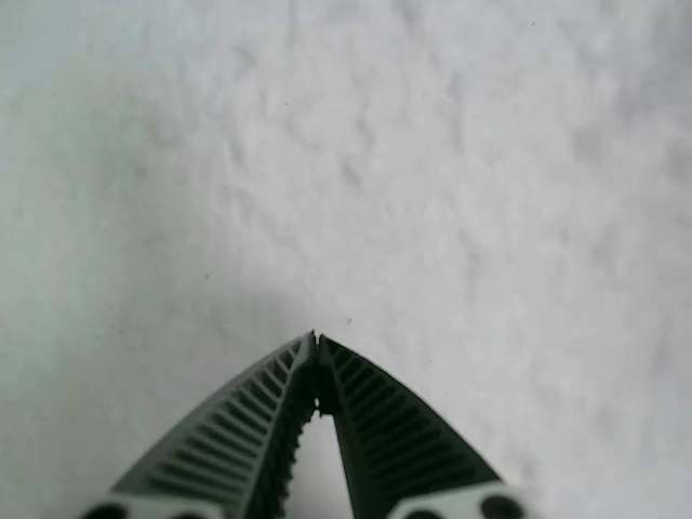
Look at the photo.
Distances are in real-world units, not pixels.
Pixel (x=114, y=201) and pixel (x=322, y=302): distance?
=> Taking depth into account, pixel (x=114, y=201) and pixel (x=322, y=302) are 7.3 centimeters apart.
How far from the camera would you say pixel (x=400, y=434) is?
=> The z-distance from the camera to pixel (x=400, y=434) is 9.1 centimeters.
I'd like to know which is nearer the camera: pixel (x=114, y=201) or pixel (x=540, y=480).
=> Checking pixel (x=114, y=201) against pixel (x=540, y=480), the one with less depth is pixel (x=540, y=480).
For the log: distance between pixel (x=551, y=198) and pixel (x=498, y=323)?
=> Straight-line distance, pixel (x=551, y=198) to pixel (x=498, y=323): 3.6 centimeters.
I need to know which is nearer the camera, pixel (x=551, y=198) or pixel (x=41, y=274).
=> Of pixel (x=551, y=198) and pixel (x=41, y=274), the one in front from the camera's view is pixel (x=551, y=198).
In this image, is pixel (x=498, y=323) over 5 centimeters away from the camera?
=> Yes.
